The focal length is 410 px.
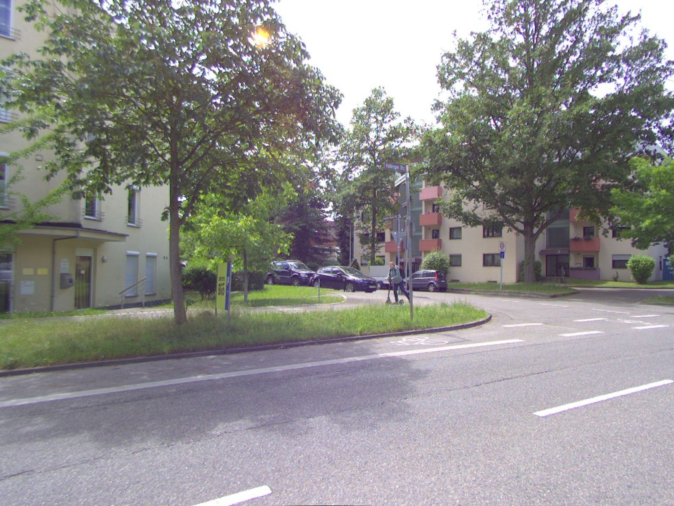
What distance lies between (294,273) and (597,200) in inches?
875

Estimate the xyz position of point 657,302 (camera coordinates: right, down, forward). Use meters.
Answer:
(14.15, 2.10, 18.61)

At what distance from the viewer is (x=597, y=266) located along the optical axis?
3909 centimetres

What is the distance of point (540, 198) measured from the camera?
93.5 feet

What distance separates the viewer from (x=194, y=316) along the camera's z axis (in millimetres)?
9119

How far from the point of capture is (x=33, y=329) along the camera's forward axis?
7506 mm

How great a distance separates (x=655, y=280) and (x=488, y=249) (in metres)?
12.9

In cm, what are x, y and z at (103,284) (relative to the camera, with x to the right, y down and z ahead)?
(-1024, 134, 1794)

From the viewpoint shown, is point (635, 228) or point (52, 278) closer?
point (52, 278)

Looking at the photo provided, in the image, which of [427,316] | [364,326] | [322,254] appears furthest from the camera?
[322,254]

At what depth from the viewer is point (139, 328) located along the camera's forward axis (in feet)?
26.2

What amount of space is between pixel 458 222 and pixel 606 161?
18741 mm

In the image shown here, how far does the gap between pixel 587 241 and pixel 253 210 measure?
3532cm

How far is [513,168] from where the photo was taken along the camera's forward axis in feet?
89.6

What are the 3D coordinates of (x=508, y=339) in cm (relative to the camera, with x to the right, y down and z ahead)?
(367, 179, 898)

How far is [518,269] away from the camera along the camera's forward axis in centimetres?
3846

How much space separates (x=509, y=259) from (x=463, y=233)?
17.5ft

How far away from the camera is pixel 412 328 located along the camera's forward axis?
10132 mm

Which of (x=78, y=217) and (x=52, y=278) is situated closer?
(x=52, y=278)

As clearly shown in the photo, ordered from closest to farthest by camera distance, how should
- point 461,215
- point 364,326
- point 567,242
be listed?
point 364,326
point 461,215
point 567,242

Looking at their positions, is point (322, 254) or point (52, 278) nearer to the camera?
point (52, 278)

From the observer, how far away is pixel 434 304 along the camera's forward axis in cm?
1307

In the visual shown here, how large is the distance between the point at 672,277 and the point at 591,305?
944 inches
